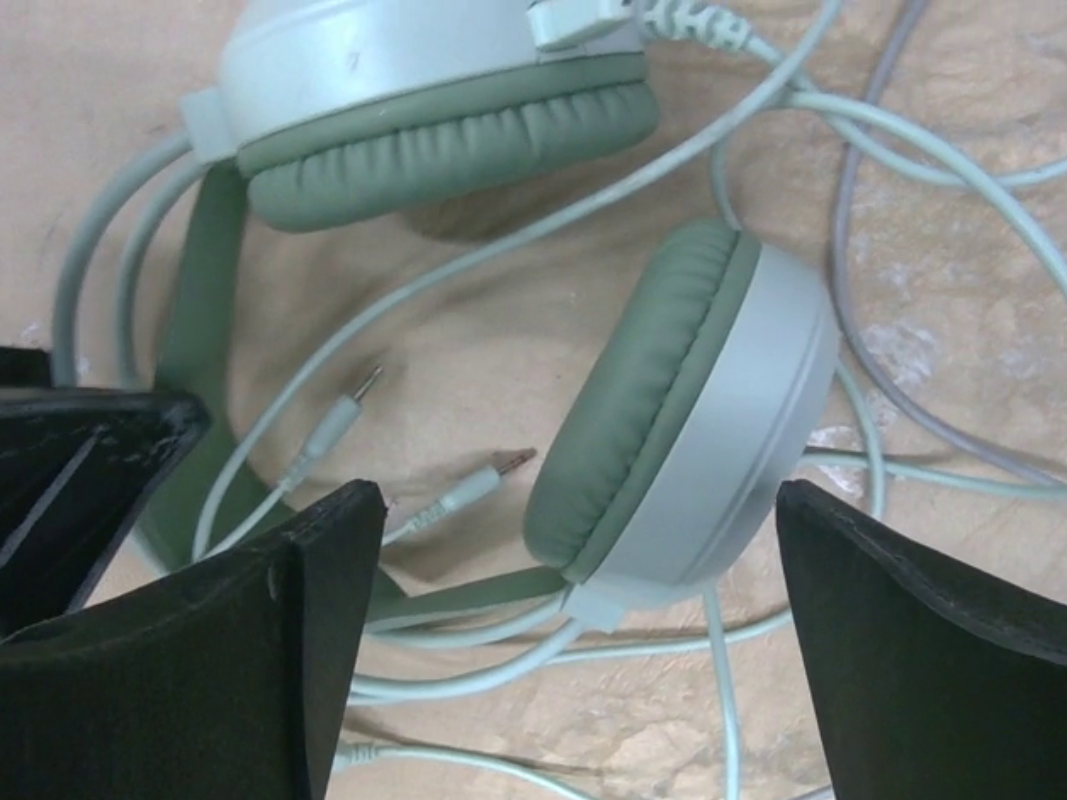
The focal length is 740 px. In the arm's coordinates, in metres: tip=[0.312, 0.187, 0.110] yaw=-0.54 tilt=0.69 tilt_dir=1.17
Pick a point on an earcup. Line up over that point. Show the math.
Earcup: at (629, 411)
Where the gripper would land: (581, 486)
Error right in the picture ≈ 0.010 m
Error up in the picture ≈ 0.016 m
Picture right, in the arm's axes = (cos(yaw), sin(yaw)) = (cos(-0.54), sin(-0.54)) = (0.858, -0.514)
Picture up, in the arm's axes = (-sin(yaw), cos(yaw)) = (0.514, 0.858)
Move = error right × picture right + error up × picture up = 0.010 × (0.858, -0.514) + 0.016 × (0.514, 0.858) = (0.017, 0.009) m
Goal = tip + move = (0.312, 0.187) + (0.017, 0.009) = (0.329, 0.196) m
Length of the move = √(0.017² + 0.009²) = 0.019 m
Lined up before the move (within 0.02 m)? 0.019 < 0.02, so yes
